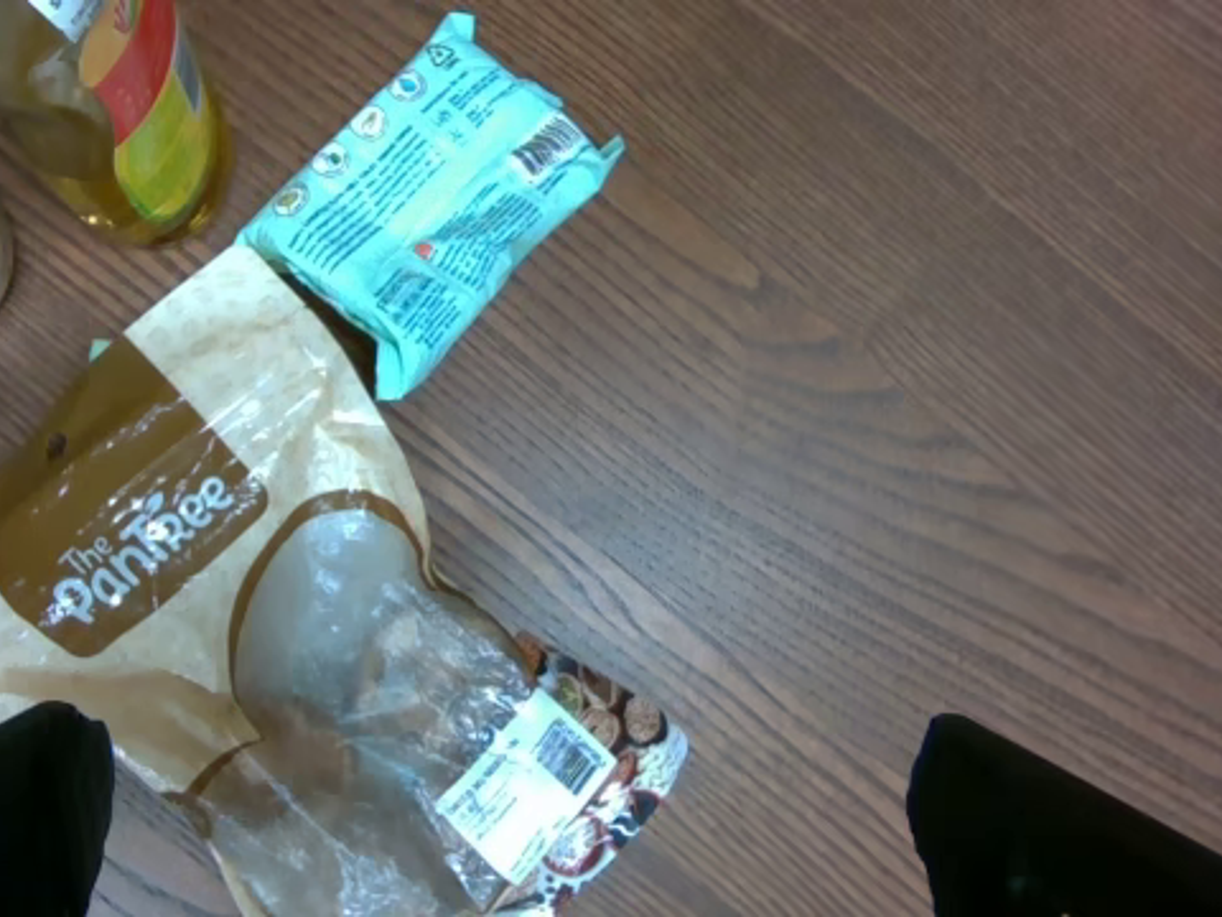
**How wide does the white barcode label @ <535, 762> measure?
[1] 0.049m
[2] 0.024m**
[1]

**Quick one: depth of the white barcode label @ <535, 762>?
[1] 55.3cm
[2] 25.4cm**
[2]

